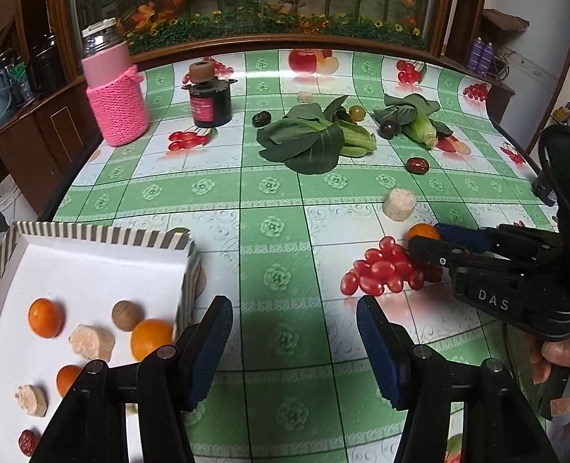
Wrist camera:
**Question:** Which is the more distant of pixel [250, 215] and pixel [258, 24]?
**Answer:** pixel [258, 24]

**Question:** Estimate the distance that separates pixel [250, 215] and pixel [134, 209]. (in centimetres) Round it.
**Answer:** 12

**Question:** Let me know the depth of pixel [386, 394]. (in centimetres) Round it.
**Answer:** 7

